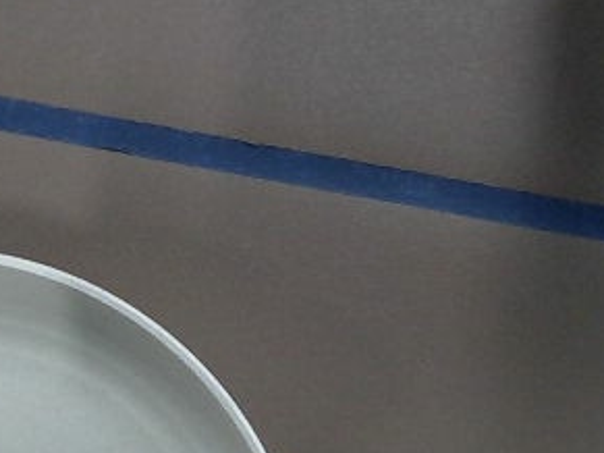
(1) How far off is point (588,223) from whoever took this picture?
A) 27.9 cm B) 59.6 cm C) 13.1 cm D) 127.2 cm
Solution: A
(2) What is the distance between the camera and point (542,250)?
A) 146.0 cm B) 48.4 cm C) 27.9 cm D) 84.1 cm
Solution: C
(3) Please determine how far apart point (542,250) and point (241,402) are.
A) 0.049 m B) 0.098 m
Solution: B
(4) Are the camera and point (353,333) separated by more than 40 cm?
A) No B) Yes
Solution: A
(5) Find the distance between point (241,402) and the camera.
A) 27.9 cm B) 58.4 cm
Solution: A
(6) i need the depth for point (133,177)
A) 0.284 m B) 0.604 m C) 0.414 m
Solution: A
